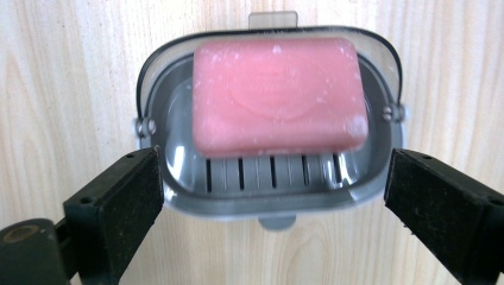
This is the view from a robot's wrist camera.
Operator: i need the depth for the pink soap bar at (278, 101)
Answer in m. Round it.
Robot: The depth is 0.11 m.
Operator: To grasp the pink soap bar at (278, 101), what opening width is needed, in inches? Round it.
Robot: Probably around 2 in.
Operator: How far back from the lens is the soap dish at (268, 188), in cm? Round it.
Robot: Depth: 13 cm.
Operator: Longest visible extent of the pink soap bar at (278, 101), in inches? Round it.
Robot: Around 3 in, longest side.
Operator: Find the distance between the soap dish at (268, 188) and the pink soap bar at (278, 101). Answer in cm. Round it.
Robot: Estimated: 4 cm.
